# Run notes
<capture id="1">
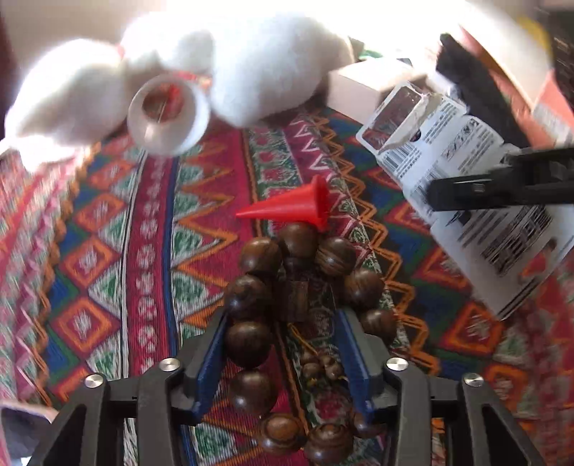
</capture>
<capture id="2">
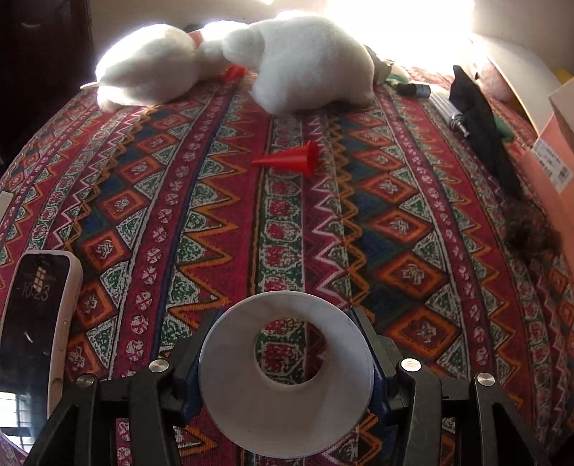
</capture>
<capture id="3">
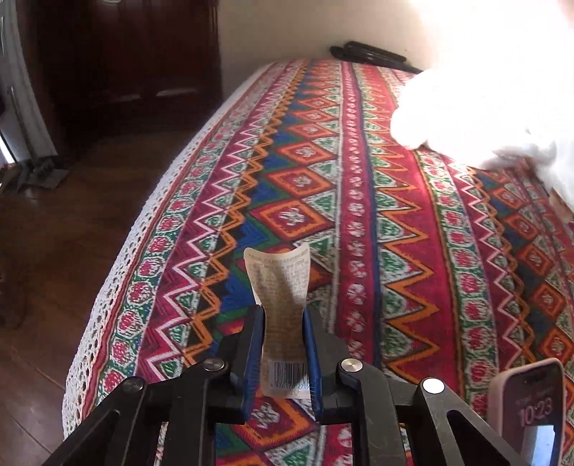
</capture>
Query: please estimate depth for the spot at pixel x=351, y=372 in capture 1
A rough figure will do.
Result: Somewhere near 7 centimeters.
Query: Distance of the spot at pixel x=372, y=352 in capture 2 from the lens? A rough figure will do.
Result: 8 centimeters, roughly.
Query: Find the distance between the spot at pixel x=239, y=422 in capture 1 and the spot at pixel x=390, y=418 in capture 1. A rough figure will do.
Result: Straight line: 7 centimeters.
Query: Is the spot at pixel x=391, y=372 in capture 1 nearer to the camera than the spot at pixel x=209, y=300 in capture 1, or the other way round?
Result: That's the spot at pixel x=391, y=372 in capture 1.
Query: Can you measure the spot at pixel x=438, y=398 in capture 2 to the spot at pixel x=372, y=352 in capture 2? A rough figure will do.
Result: That's roughly 3 centimeters.
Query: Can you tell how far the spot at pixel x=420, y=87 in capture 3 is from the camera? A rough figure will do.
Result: I'd say 18 centimeters.
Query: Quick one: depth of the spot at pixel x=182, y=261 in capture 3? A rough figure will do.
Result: I'd estimate 14 centimeters.
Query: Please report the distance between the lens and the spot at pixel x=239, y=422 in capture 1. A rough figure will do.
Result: 8 centimeters from the camera.
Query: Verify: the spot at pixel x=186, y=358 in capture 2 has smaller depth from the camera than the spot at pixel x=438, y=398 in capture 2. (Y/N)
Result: N.
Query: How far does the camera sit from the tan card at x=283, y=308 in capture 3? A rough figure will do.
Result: Approximately 11 centimeters.
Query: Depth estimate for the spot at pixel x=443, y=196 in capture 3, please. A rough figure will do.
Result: 17 centimeters or so.
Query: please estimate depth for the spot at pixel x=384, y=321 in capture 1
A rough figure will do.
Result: It's roughly 9 centimeters from the lens.
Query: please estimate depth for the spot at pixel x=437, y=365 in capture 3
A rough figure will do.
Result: Roughly 10 centimeters from the viewpoint.
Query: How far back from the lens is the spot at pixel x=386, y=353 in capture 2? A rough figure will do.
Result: Roughly 7 centimeters from the viewpoint.
